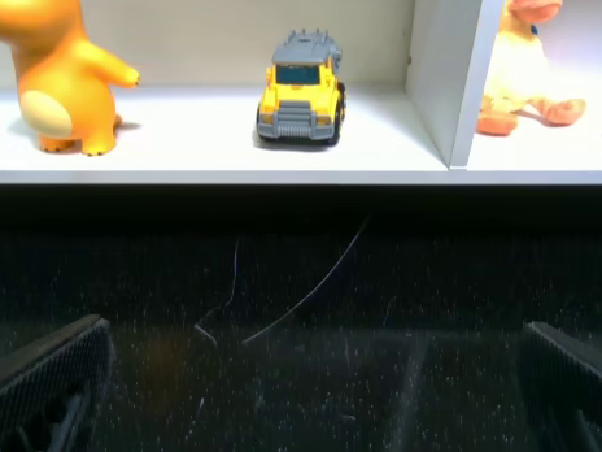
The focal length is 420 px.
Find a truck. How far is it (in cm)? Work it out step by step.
Location: (300, 91)
Opposite edges: (298, 139), (305, 30)
Apparent size = √((305 - 298)² + (139 - 30)²) = 109 px
Actual size ≈ 8.4 cm
Distance = focal length × actual size / apparent size = 420 × 8.4 / 109 = 32.4 cm
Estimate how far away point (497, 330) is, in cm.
29.5
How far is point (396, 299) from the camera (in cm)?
32.4
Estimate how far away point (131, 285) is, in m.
0.345
